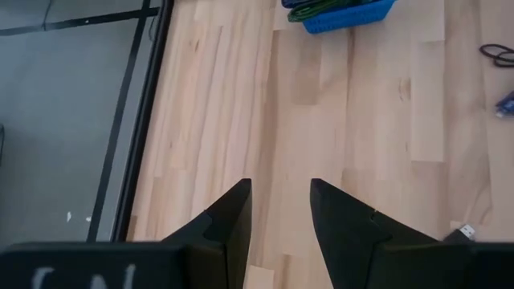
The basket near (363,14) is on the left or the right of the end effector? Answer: right
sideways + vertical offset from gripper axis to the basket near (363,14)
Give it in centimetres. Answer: right: 15.2, up: 11.2
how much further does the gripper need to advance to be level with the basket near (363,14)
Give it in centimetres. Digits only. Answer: 35.6
